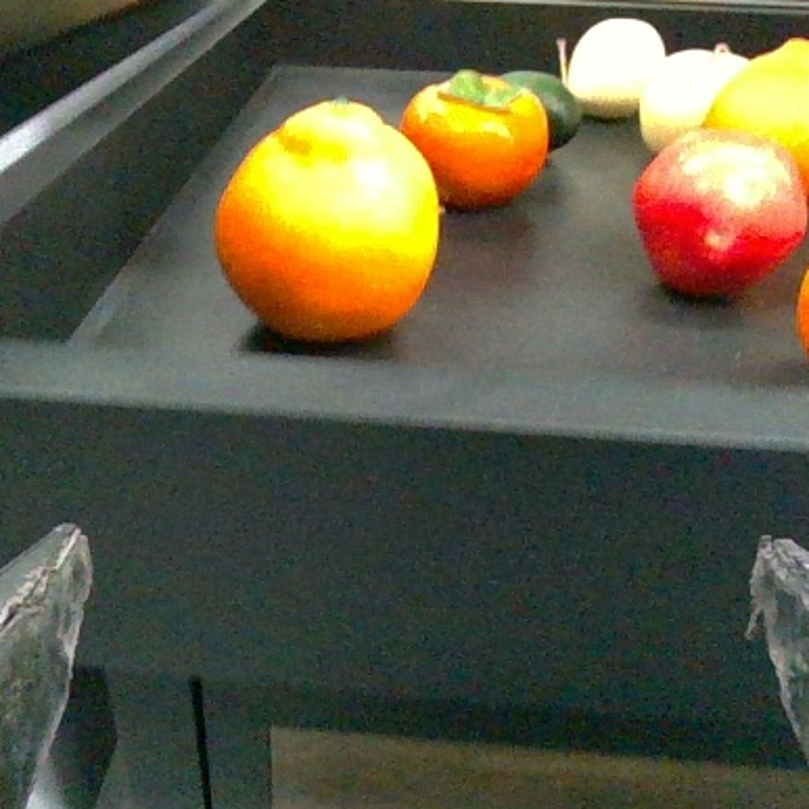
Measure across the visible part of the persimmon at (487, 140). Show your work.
True size ~ 7.4 cm
Opposite edges: (449, 77), (518, 192)
Size in the image = sqrt((518 - 449)**2 + (192 - 77)**2) = 134 px
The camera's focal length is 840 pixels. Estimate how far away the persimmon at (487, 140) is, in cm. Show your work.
Depth = focal length * true size / size in the image = 840 * 7.4 / 134 = 46.4 cm
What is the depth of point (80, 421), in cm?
18.1
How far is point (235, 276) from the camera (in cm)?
31.4
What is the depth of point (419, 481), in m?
0.182
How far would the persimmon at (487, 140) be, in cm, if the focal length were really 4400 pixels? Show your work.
Depth = focal length * true size / size in the image = 4400 * 7.4 / 134 = 243.0 cm
